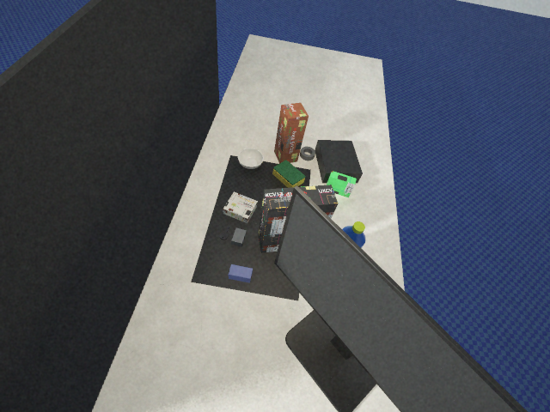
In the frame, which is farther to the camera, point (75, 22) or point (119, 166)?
point (119, 166)

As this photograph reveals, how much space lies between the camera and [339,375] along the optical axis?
2.448ft

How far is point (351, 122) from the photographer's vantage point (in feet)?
4.34

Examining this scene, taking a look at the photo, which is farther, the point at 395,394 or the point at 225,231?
the point at 225,231

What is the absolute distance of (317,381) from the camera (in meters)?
0.73

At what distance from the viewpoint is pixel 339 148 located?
1.14 meters

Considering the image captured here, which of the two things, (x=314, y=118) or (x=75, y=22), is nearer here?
(x=75, y=22)

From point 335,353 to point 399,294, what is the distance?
1.259ft

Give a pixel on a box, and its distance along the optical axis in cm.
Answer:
(341, 184), 104.0 cm

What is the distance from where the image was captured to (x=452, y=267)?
71.25 inches

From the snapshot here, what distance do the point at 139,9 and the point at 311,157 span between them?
688mm

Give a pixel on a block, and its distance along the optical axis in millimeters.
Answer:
[240,273], 845 millimeters

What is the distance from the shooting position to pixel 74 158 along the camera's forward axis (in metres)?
0.73

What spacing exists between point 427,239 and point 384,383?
144.9 centimetres

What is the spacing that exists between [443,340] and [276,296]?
0.47 m

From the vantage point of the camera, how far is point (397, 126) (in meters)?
2.51

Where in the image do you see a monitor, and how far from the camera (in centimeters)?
[372,328], 57.5 centimeters

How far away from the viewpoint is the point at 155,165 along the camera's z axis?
1.21 metres

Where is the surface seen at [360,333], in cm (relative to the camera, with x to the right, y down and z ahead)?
(16.8, 25.1, 62.1)

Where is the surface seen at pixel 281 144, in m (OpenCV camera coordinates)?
(0.022, -0.209, 1.075)
